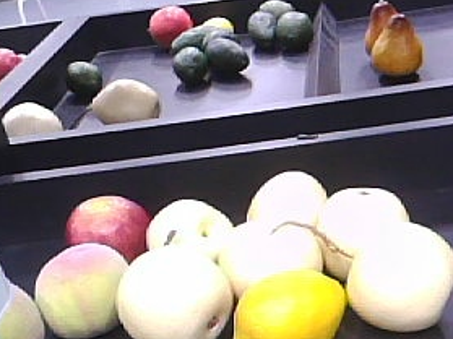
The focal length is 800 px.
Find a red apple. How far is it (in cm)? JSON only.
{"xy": [172, 20], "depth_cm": 147.2}
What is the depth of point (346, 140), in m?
0.80
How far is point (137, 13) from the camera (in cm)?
153.4
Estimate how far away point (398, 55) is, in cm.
114.6
